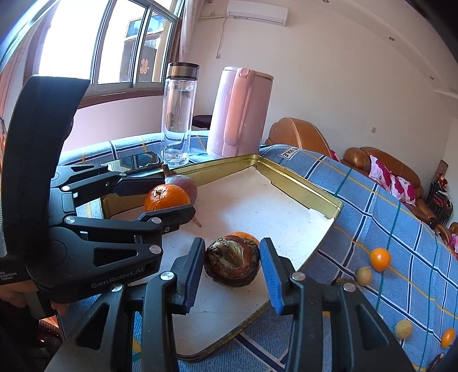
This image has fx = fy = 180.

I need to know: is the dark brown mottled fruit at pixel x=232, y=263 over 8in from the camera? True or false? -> False
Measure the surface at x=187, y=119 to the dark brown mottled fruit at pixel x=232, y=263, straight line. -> 11.9in
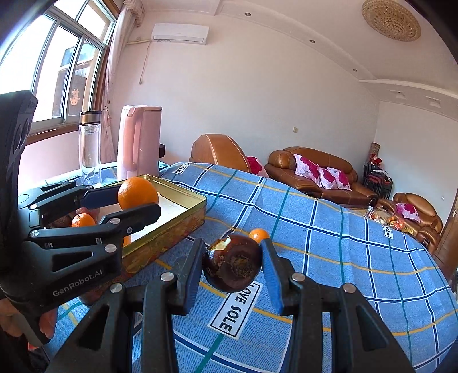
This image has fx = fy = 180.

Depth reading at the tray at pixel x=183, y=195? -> 14.7in
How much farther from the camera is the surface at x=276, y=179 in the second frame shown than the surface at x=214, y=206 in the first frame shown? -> 82.5in
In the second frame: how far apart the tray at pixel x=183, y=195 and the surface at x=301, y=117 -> 114.4in
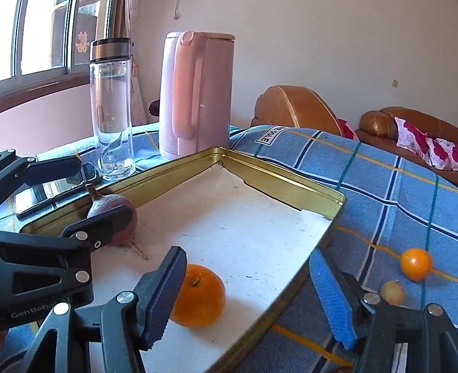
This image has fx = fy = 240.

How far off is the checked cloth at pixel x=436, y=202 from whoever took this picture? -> 9.8in
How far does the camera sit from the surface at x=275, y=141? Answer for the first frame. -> 65.1in
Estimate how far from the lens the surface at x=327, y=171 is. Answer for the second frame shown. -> 96.4in
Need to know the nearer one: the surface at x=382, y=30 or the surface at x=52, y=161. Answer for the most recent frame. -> The surface at x=52, y=161
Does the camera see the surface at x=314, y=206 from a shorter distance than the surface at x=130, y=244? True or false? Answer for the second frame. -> False
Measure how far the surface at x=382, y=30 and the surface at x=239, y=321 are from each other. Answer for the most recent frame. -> 117.5in
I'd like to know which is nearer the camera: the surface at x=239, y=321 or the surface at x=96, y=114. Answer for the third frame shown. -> The surface at x=239, y=321
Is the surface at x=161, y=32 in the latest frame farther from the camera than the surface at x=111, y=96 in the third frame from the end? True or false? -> True
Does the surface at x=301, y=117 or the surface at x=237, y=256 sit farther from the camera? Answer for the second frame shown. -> The surface at x=301, y=117
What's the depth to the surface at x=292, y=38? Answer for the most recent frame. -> 78.0in
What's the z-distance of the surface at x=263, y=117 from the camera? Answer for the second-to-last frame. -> 97.6in
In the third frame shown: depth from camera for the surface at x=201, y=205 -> 11.0in
